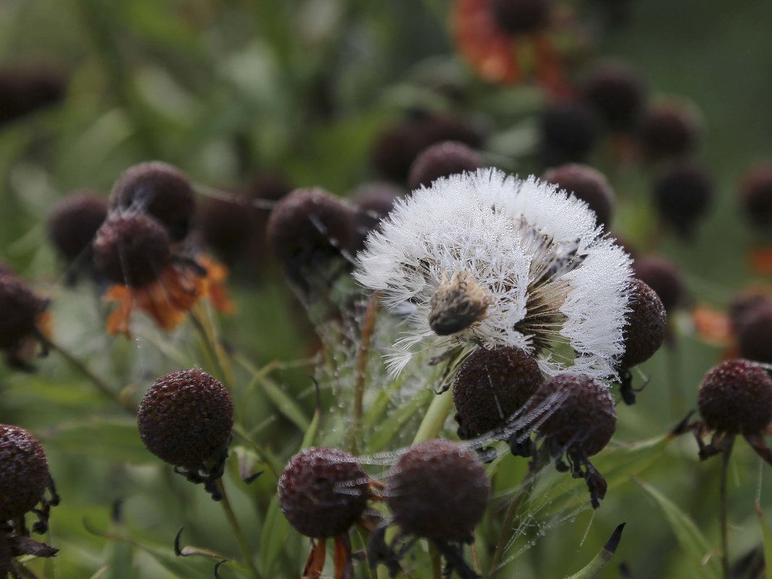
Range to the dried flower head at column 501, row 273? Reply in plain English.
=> 0.216 m from the camera.
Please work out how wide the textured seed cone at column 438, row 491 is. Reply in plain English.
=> About 0.015 m across.
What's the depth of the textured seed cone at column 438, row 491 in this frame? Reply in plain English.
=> Maybe 0.188 m.
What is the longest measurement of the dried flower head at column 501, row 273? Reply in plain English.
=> Best guess, 0.044 m.
